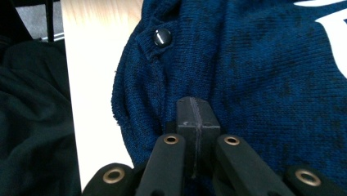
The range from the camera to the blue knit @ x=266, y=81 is 12.4cm.
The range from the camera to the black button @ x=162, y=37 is 14.0cm.
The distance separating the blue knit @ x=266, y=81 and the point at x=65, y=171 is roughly 21.3cm.
